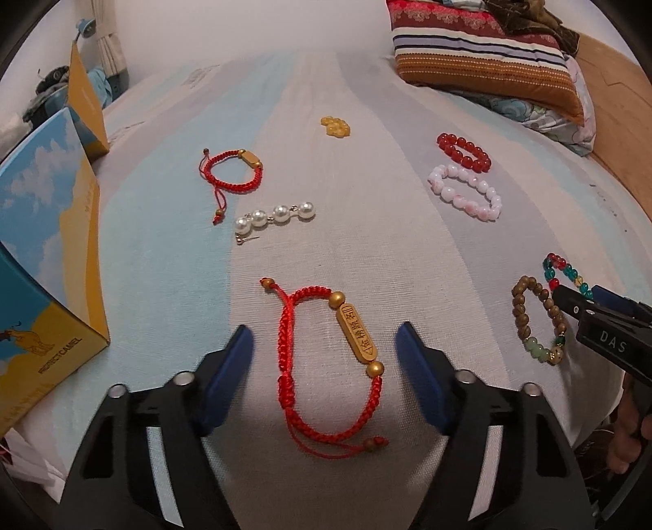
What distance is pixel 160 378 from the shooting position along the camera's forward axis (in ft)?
0.32

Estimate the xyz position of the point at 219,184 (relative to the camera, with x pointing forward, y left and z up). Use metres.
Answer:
(0.178, 0.082, 0.066)

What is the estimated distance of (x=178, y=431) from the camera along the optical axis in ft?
0.16

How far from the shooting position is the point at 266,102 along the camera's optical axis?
362mm

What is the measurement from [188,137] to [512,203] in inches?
15.51

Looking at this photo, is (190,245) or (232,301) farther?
(190,245)

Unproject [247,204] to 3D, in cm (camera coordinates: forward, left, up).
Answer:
(17.0, 5.5, 4.5)

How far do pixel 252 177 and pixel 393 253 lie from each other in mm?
127

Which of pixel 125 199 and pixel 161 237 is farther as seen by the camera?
pixel 125 199

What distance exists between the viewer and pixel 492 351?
0.362 feet

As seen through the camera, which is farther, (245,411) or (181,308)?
(181,308)

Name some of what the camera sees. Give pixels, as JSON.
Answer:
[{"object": "red cord bracelet", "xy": [326, 363]}]

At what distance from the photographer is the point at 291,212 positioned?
0.17 meters

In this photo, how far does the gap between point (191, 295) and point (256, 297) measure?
0.04 m

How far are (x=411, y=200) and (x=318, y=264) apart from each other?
0.10 meters

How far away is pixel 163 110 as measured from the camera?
16.86 inches

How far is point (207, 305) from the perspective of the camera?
0.12 meters

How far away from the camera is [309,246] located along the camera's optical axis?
0.15 meters
